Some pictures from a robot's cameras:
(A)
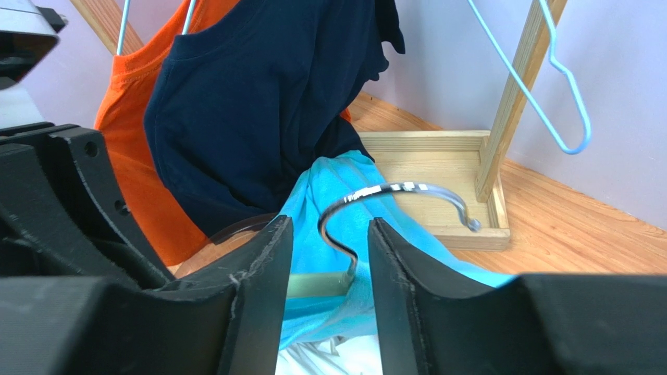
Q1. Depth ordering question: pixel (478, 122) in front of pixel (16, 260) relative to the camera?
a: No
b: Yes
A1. a: No

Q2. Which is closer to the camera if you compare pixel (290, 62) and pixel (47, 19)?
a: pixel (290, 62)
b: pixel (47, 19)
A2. b: pixel (47, 19)

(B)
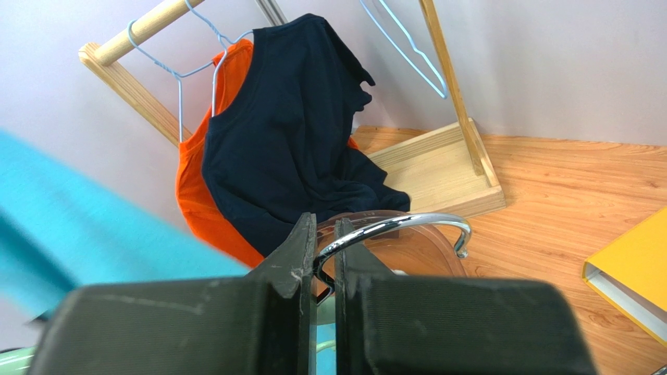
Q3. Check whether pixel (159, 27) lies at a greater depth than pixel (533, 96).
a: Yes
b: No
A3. b: No

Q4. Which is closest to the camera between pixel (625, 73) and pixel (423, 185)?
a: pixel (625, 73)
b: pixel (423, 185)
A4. a: pixel (625, 73)

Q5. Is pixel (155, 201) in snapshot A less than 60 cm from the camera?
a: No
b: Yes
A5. b: Yes

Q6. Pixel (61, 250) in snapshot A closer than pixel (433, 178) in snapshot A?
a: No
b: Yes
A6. b: Yes

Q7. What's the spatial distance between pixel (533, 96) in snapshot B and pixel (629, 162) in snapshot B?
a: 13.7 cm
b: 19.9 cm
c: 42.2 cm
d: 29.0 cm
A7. b: 19.9 cm

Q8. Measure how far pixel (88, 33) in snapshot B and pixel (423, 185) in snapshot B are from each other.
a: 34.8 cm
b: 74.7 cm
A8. b: 74.7 cm

